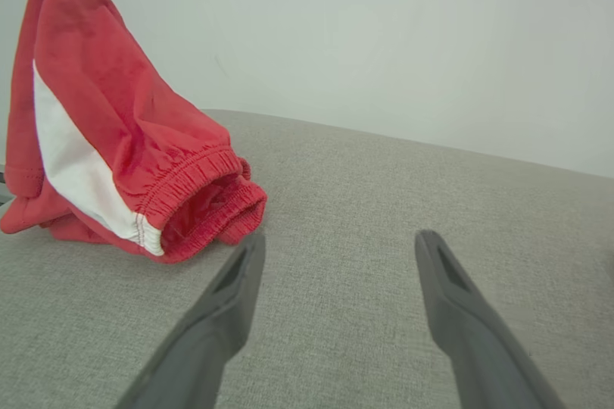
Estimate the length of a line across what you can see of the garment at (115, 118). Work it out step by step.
Actual size: about 13.7 cm
Opposite edges: (11, 99), (229, 140)
Size in pixels = sqrt((229 - 11)^2 + (140 - 99)^2) = 222 px
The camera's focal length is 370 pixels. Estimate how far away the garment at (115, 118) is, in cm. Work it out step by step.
Distance from the camera = focal length * actual size / size in pixels = 370 * 13.7 / 222 = 22.8 cm
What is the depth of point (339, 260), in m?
0.255
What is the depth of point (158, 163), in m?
0.208
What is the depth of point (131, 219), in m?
0.205
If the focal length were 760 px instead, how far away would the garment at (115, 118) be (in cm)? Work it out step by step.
Distance from the camera = focal length * actual size / size in pixels = 760 * 13.7 / 222 = 46.9 cm
